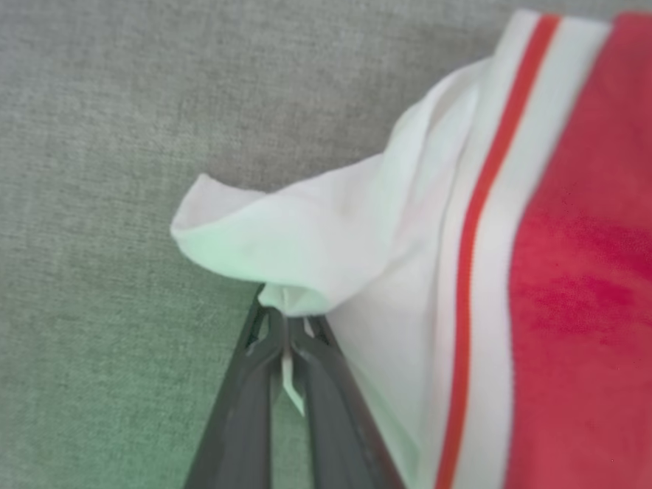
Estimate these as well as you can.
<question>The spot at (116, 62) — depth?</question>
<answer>The spot at (116, 62) sits about 3.6 inches away.</answer>
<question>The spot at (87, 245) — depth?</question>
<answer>The spot at (87, 245) sits about 3.7 inches away.</answer>
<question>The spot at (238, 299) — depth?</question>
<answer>The spot at (238, 299) sits about 4.0 inches away.</answer>
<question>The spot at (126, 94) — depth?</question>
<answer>The spot at (126, 94) sits about 3.7 inches away.</answer>
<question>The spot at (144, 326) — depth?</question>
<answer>The spot at (144, 326) sits about 3.9 inches away.</answer>
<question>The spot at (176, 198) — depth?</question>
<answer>The spot at (176, 198) sits about 3.8 inches away.</answer>
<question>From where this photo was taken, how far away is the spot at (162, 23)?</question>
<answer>The spot at (162, 23) sits about 3.7 inches away.</answer>
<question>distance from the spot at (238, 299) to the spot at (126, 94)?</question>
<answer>Around 2.6 inches.</answer>
